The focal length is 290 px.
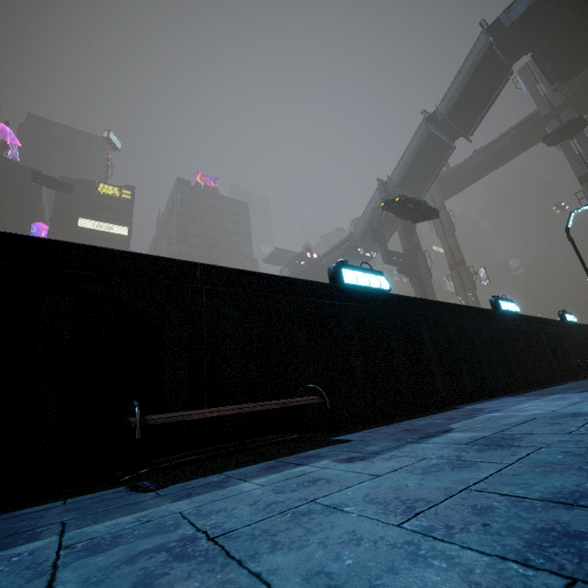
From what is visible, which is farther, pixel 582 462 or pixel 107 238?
pixel 107 238

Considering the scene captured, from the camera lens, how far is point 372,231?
1185 inches

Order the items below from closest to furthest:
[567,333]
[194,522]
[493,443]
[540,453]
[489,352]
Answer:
[194,522] < [540,453] < [493,443] < [489,352] < [567,333]

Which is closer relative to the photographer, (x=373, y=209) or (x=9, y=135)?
(x=373, y=209)

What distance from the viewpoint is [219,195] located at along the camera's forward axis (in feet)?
235

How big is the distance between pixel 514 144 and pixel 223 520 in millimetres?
52965

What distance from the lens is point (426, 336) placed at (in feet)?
16.9

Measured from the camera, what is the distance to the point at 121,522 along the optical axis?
1242mm

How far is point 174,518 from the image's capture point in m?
1.20

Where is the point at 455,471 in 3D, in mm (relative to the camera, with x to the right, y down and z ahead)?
(737, 813, 1344)

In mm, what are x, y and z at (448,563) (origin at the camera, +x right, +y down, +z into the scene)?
(351, 612, 667)

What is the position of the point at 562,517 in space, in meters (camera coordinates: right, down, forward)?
(0.74, 0.61, 0.81)

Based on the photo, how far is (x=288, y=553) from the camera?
2.64ft

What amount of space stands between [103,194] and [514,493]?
68.4 meters

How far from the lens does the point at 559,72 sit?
90.3 ft

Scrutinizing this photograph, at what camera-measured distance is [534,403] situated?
3.77m

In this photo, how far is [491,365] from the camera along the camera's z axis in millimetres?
6105

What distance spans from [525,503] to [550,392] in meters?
5.86

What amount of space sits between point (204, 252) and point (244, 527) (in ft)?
216

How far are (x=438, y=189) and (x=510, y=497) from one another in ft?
168

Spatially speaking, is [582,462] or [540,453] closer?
[582,462]

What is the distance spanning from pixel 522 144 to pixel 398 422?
168ft

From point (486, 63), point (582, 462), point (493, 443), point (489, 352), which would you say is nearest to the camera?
point (582, 462)
